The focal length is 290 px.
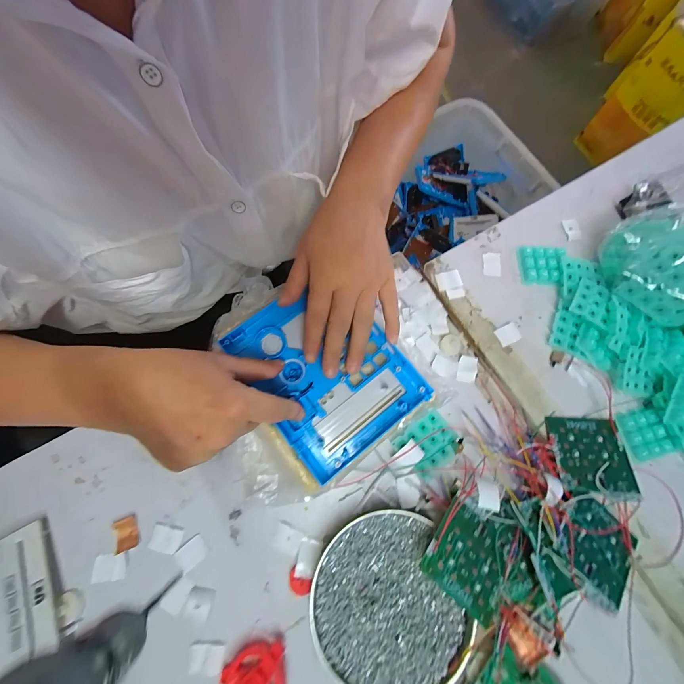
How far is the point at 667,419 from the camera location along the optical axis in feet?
0.946

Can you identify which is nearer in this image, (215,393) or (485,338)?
(215,393)

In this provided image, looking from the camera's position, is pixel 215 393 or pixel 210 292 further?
pixel 210 292

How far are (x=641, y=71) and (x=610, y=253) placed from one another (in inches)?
51.14

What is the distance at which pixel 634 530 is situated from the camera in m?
0.280

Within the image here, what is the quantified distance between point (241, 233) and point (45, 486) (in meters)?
0.300

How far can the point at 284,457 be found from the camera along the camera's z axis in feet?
0.860

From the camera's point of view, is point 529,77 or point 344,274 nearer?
point 344,274

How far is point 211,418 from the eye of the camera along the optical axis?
0.634 feet

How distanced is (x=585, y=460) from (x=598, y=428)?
0.040 meters

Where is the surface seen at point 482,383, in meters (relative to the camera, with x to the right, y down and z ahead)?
(0.154, 0.045, 0.322)

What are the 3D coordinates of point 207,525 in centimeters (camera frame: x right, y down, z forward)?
(-12.7, 17.3, 27.7)

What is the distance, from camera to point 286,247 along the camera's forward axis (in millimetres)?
306

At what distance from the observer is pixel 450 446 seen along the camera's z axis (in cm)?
29.5

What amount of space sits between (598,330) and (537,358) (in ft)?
0.214

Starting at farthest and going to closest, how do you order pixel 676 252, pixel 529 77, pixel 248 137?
pixel 529 77 → pixel 676 252 → pixel 248 137

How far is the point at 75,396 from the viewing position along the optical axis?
0.191 metres

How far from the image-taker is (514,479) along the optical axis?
0.275 metres

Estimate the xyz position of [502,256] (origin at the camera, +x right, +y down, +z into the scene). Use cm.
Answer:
(19.1, -10.1, 35.0)

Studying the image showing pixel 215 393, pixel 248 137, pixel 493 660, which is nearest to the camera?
pixel 215 393

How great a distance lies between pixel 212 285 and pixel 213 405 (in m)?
0.163

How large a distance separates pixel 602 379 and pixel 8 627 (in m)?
0.570

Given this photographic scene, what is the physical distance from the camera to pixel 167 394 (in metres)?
0.193
